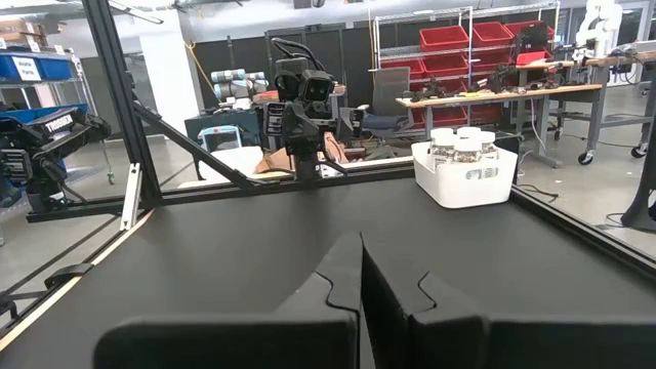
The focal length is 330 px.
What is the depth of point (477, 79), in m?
3.95
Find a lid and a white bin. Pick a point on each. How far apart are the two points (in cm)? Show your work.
Lid: pixel (469, 144), depth: about 57.0 cm
White bin: pixel (465, 185), depth: about 56.3 cm
Offset in the image plane: about 7.1 cm
Depth offset = 57.0 - 56.3 = 0.7 cm
Total distance = sqrt(offset in the image plane^2 + depth offset^2) = sqrt(7.1^2 + 0.7^2) = 7.1 cm
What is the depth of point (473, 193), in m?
0.57
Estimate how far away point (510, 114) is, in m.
4.17
